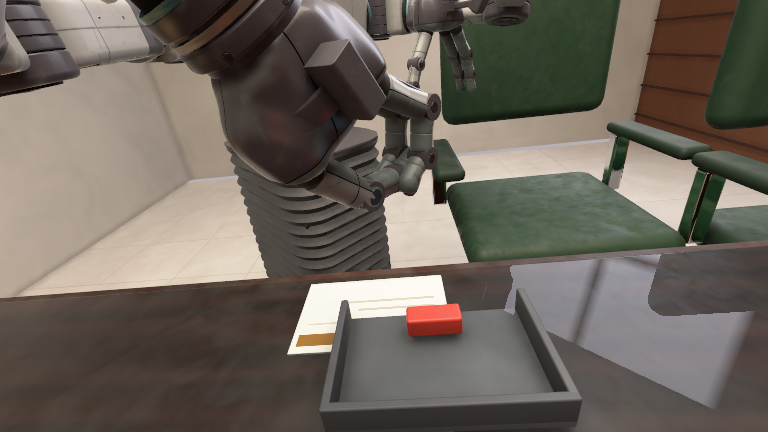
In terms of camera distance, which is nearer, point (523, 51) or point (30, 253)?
point (523, 51)

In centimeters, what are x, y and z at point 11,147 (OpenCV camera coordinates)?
(-221.6, -40.8, 201.0)

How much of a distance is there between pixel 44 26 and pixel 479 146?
3393 millimetres

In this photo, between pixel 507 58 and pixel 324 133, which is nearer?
pixel 324 133

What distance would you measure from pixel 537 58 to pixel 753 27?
46.7 cm

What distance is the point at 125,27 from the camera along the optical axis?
0.463m

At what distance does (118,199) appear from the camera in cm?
272.3

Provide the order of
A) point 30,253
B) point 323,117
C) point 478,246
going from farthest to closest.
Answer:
point 30,253 → point 478,246 → point 323,117

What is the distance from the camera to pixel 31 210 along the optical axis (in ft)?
6.849

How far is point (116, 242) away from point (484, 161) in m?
3.053

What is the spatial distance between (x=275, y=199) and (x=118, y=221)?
261.3 cm

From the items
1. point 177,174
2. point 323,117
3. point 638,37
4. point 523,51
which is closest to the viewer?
point 323,117

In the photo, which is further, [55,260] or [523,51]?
[55,260]

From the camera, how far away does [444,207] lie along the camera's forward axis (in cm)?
238.5

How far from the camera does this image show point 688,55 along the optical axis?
2585 mm

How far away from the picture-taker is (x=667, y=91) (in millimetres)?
2835

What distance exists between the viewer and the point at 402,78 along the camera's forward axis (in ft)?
10.341

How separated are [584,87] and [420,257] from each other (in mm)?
1100

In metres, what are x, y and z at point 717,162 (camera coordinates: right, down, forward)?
(0.731, -0.117, 0.740)

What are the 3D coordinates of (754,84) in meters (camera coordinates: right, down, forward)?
(0.821, -0.291, 0.749)

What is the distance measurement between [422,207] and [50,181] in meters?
2.476

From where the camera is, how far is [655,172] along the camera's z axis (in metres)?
2.517

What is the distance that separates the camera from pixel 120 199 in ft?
8.996
